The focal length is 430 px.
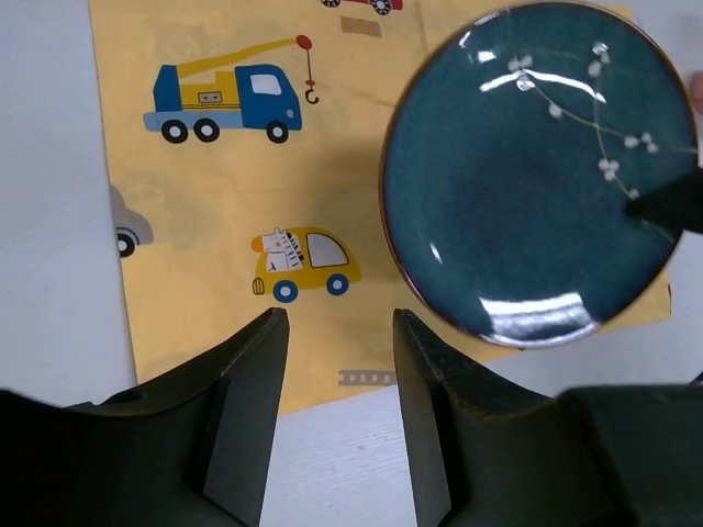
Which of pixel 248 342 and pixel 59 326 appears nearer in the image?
pixel 248 342

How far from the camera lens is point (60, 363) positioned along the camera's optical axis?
0.940 feet

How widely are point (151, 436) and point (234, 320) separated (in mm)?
283

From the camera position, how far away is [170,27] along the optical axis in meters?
0.32

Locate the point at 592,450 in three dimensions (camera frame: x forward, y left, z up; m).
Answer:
(0.033, -0.018, -0.014)

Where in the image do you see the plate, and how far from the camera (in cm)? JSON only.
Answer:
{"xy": [538, 166], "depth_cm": 27.7}

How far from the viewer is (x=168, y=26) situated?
12.58 inches

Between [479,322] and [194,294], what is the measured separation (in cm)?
20.4

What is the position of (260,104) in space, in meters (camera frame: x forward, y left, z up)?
(0.341, 0.075, 0.131)

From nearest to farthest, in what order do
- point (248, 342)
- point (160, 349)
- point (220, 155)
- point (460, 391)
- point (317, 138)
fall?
point (460, 391)
point (248, 342)
point (160, 349)
point (220, 155)
point (317, 138)

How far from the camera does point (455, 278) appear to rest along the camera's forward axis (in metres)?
0.28

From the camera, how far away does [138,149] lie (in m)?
0.31

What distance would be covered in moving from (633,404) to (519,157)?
10.55 inches

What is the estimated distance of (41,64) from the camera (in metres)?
0.29

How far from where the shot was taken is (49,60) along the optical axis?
29.2 cm

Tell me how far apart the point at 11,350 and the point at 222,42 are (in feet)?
0.87

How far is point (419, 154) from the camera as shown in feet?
0.85

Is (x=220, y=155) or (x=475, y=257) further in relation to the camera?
(x=220, y=155)
